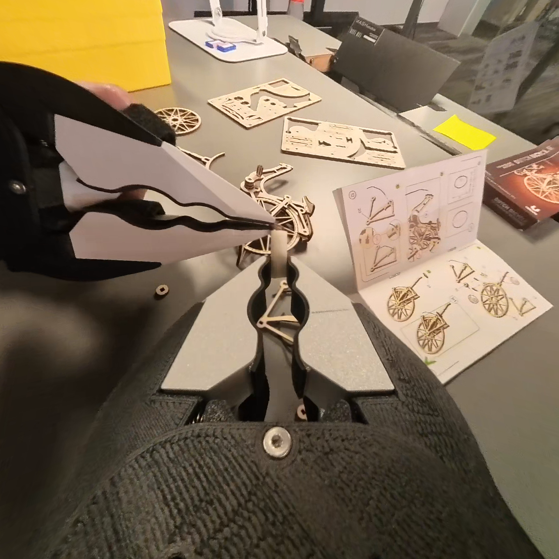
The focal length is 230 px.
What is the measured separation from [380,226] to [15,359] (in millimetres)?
276

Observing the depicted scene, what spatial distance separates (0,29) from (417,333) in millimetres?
484

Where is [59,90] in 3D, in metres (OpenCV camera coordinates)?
(-0.087, -0.074, 0.092)

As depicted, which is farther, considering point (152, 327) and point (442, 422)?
point (152, 327)

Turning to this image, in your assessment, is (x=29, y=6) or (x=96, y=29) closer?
(x=29, y=6)

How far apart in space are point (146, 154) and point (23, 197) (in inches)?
2.23

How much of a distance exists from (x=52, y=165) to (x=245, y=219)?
9.2 centimetres

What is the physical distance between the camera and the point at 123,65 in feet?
1.010

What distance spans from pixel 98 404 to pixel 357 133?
41.8cm

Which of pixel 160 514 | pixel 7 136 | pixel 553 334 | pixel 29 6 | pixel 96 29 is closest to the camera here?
pixel 160 514

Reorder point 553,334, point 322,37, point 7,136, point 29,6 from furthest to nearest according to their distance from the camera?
point 322,37
point 29,6
point 553,334
point 7,136

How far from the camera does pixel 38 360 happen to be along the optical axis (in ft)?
0.497

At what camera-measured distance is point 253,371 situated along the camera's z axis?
0.234 feet

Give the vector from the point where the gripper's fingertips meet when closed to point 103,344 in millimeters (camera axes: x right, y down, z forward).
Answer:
(-120, 58, 7)

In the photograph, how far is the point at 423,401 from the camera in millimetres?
61

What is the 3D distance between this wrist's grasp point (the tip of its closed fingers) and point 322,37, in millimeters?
716

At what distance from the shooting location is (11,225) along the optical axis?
0.107 m

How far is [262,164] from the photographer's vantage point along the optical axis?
0.936 ft

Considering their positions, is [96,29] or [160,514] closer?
[160,514]

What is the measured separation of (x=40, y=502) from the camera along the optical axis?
119 mm

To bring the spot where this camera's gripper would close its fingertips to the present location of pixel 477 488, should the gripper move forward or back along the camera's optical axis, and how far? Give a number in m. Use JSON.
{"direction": "back", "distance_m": 0.107}

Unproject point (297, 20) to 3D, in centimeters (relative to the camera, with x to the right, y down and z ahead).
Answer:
(5.0, -69.5, 62.9)

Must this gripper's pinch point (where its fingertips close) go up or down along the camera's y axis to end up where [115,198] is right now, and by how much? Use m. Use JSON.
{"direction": "up", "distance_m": 0.034}

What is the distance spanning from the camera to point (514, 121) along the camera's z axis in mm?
2118

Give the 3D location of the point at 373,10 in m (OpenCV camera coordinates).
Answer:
(1.171, -3.349, 2.924)

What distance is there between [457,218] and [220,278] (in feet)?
0.772

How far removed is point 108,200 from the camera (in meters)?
0.132
